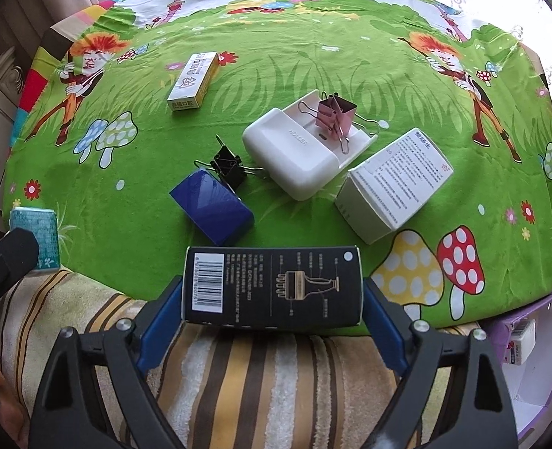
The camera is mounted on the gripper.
How much distance separates the camera from the pink binder clip at <335, 112>? Use m. Digits only.
=> 0.14
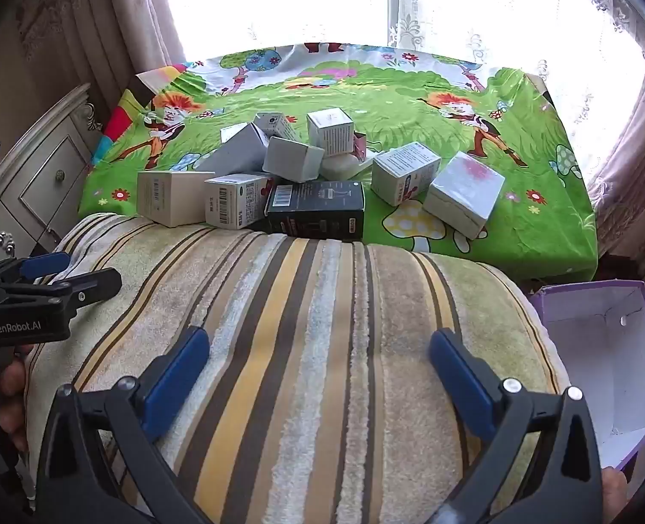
How much distance separates the camera from the spot at pixel <416, 244>? Use m. Digits only.
=> 0.24
